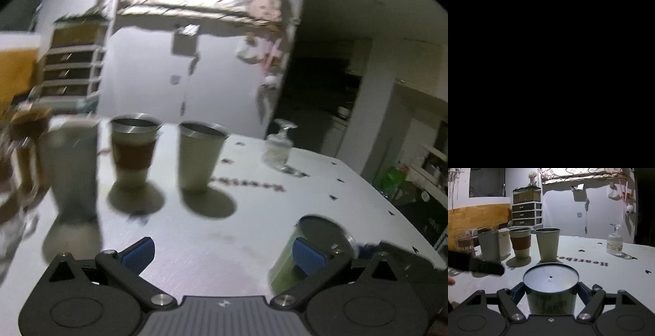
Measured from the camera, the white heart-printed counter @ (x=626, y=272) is 0.279 metres away.
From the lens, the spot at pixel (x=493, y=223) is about 1.290 metres away.
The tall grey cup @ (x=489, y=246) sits 0.315 metres from the camera.
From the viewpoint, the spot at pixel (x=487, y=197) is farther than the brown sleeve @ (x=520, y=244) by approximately 0.768 metres.
